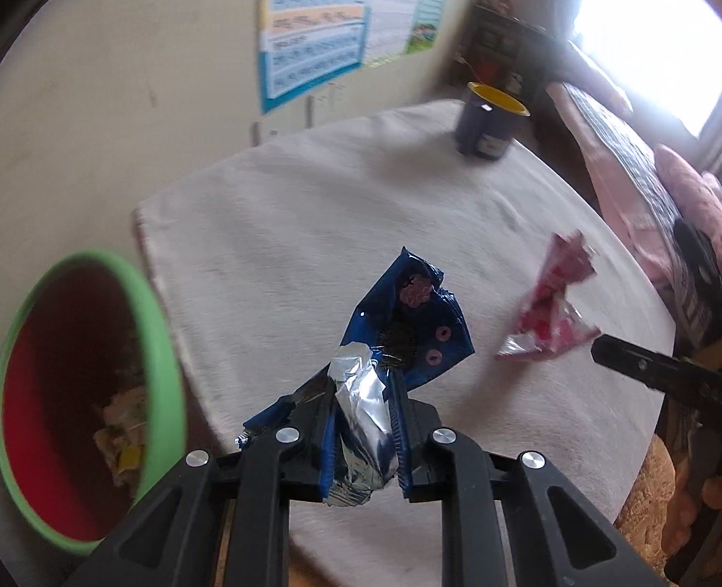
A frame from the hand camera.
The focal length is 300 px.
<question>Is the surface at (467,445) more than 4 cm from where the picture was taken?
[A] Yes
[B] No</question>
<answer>[A]</answer>
